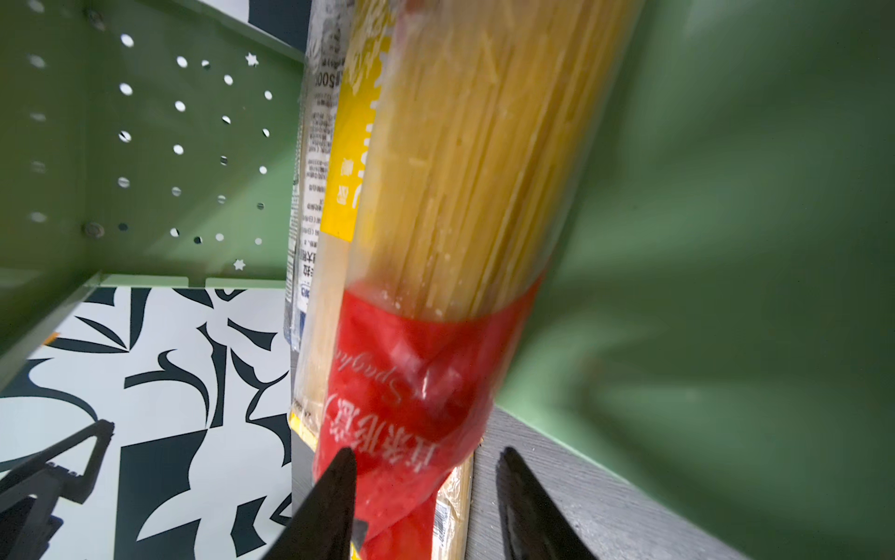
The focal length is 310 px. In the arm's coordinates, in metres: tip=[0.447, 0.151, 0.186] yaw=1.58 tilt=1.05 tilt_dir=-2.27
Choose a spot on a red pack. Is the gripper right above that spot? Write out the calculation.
Red pack: pixel (411, 369)
Where the gripper would land: (425, 461)
Gap right in the picture ≈ 0.005 m, after correcting for the viewing angle (in raw pixels, the point is left of the landing spot)
Gap up in the picture ≈ 0.027 m
Picture right, in the arm's axes = (cos(yaw), sin(yaw)) = (cos(1.58), sin(1.58)) = (-0.009, 1.000)
Picture up, in the arm's axes = (-sin(yaw), cos(yaw)) = (-1.000, -0.009)
Move = gap right × picture right + gap up × picture up = 0.005 × (-0.009, 1.000) + 0.027 × (-1.000, -0.009) = (-0.027, 0.005) m
New position = tip + move = (0.447, 0.151) + (-0.027, 0.005) = (0.420, 0.156) m
Length of the move = √((-0.027)² + 0.005²) = 0.027 m
Lined up (within 0.02 m)? 0.027 ≥ 0.02, so no
